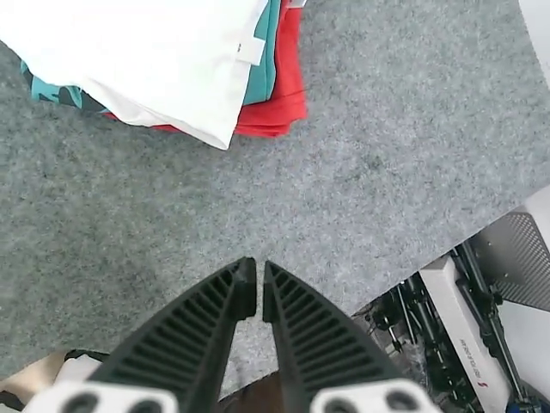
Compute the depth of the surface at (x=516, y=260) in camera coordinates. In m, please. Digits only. 0.921
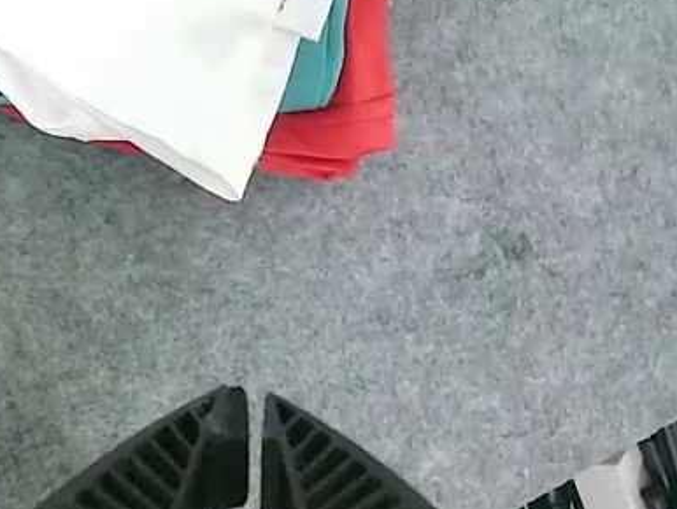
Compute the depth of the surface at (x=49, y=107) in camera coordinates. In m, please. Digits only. 0.224
